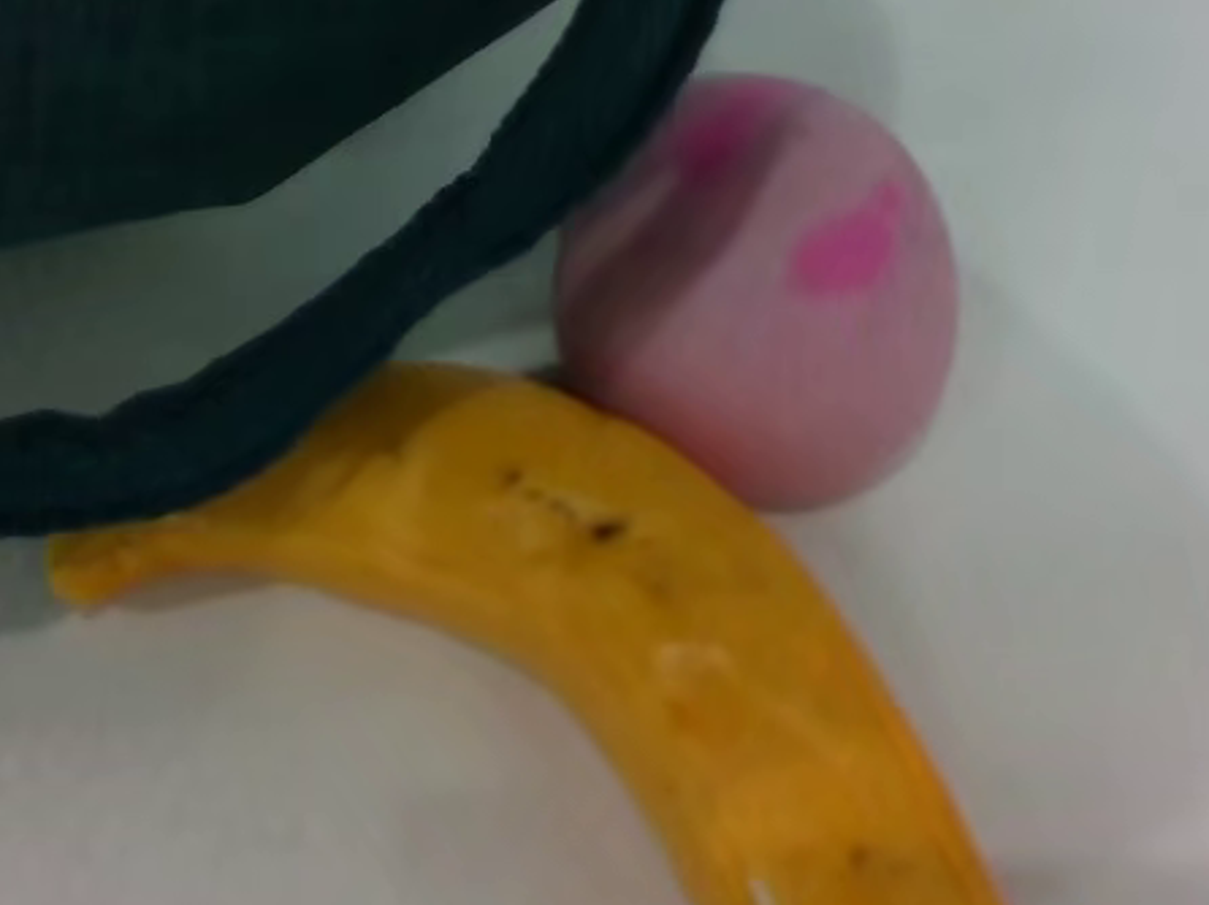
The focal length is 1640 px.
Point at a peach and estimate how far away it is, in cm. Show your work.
Pixel: (768, 304)
Edge pixels: (672, 442), (877, 122)
Size in pixels = √((877 - 672)² + (442 - 122)²) = 380 px
Real size ≈ 5.6 cm
Depth = focal length × real size / size in pixels = 1640 × 5.6 / 380 = 24.2 cm
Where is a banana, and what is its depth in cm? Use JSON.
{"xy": [673, 654], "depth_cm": 20.6}
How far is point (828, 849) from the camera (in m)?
0.20
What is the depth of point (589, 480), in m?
0.22
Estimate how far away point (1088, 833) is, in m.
0.23
